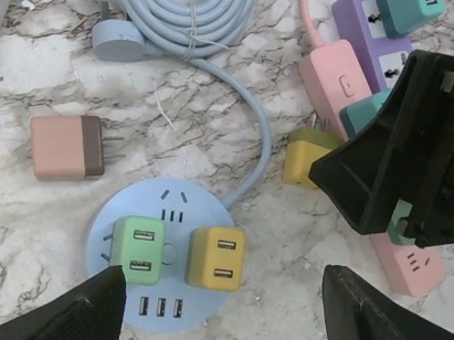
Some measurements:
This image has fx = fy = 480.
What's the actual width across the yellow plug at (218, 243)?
3.6 centimetres
